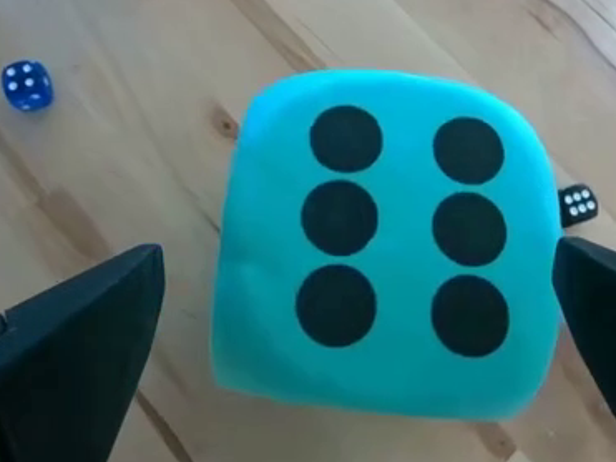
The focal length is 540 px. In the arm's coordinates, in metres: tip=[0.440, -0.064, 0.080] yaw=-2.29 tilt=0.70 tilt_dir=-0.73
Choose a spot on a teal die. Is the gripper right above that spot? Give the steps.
Teal die: pixel (374, 250)
Where the gripper would land: (370, 278)
Offset right in the image ≈ 0.001 m
Offset up in the image ≈ 0.006 m
Image right, in the arm's axes = (cos(yaw), sin(yaw)) = (cos(-2.29), sin(-2.29)) = (-0.659, -0.752)
Image up, in the arm's axes = (-sin(yaw), cos(yaw)) = (0.752, -0.659)
Move = offset right * image right + offset up * image up = 0.001 * (-0.659, -0.752) + 0.006 * (0.752, -0.659) = (0.004, -0.005) m
Target = tip + move = (0.440, -0.064) + (0.004, -0.005) = (0.444, -0.069) m
Length of the move = sqrt(0.004^2 + (-0.005)^2) = 0.006 m
Lined up (within 0.02 m)? 0.006 < 0.02, so yes
